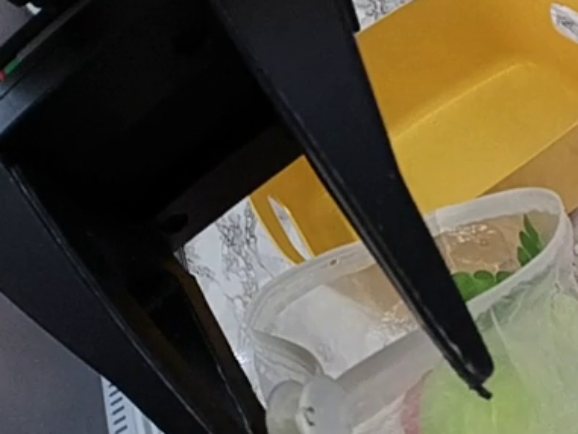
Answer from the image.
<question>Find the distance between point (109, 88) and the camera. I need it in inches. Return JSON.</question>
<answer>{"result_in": 4}</answer>
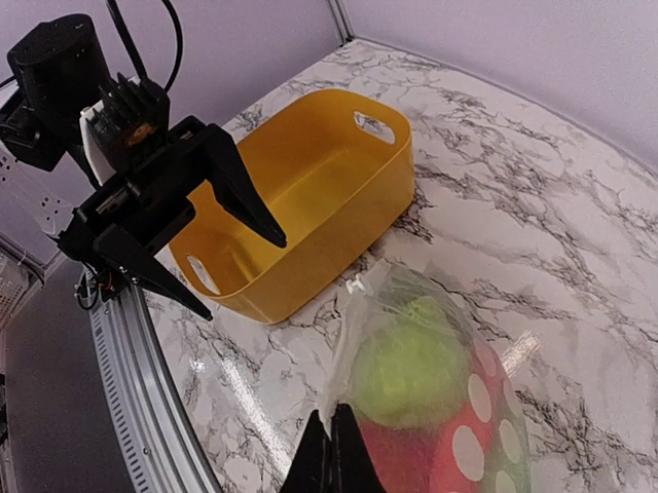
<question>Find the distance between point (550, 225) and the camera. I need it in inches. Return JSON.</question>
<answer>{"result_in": 15}</answer>
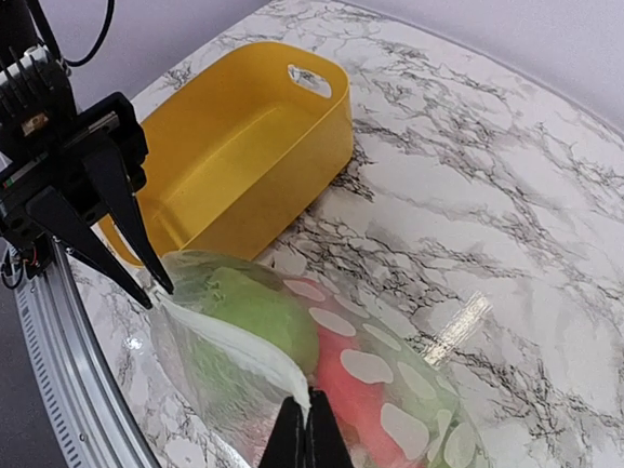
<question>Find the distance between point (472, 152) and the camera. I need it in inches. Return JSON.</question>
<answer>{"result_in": 17}</answer>
